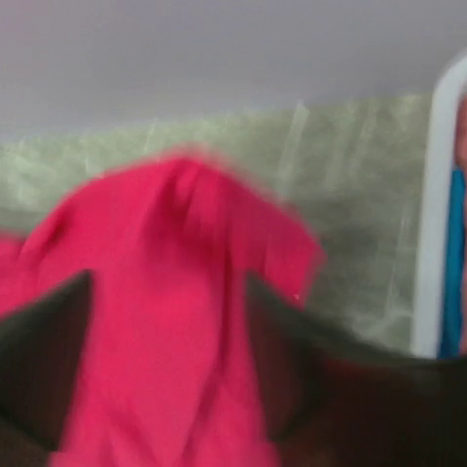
The cloth at (451, 316) lies at roughly 9in from the camera.
With respect to the fingers, the cloth at (451, 316) is located on the right.
